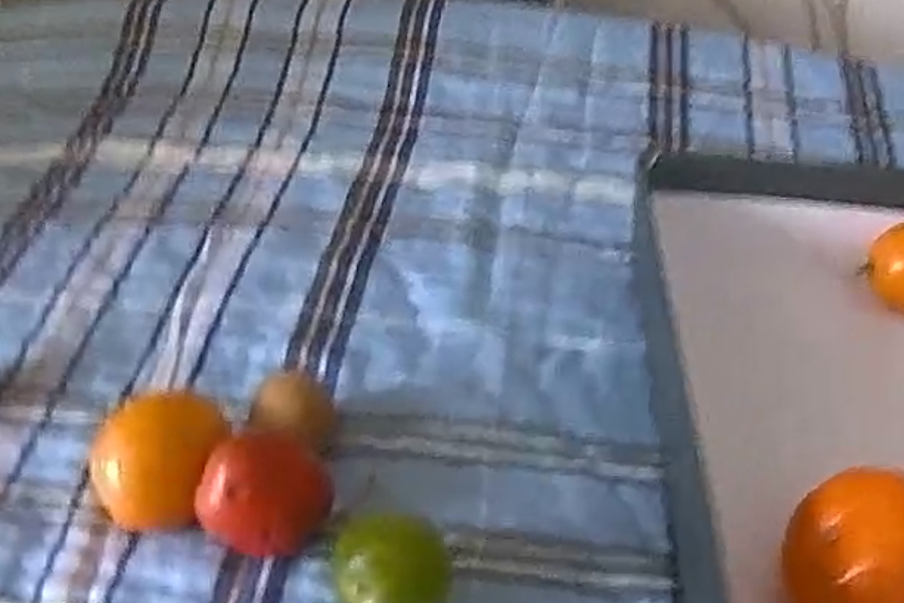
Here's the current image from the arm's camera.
Starting above the red fruit at (263, 500), does the gripper need to move right in the image to reach the round orange citrus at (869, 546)?
yes

Reading the picture like a line of English text, which of the round orange citrus or the red fruit at (263, 500) would you reach last?
the round orange citrus

